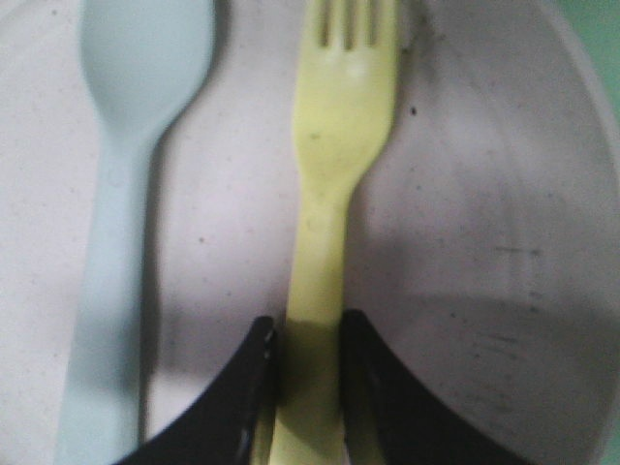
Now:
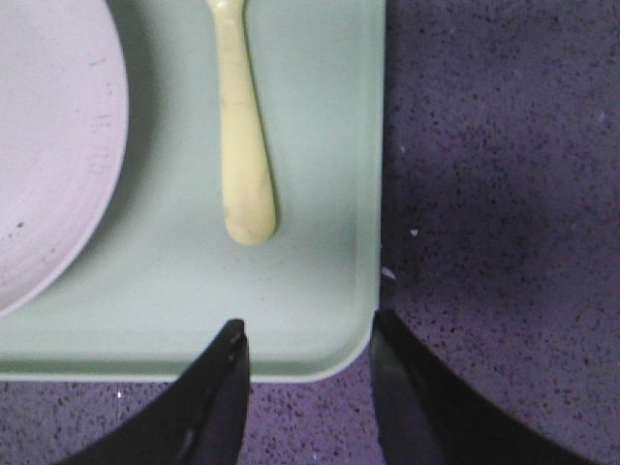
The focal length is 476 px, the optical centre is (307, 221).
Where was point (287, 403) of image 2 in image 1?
out of view
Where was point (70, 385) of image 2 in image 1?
out of view
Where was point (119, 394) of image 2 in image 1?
out of view
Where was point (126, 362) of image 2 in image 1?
out of view
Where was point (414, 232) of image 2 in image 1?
out of view
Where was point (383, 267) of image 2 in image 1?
out of view
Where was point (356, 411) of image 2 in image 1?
out of view
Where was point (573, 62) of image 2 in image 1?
out of view
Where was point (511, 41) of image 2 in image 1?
out of view
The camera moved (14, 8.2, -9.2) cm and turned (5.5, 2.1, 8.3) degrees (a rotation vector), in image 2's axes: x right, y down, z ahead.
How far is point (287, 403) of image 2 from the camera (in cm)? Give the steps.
In image 1: out of view, so can't triangulate
Estimated depth ≈ 22.0 cm
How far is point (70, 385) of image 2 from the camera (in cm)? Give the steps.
In image 1: out of view, so can't triangulate
Estimated depth ≈ 21.9 cm
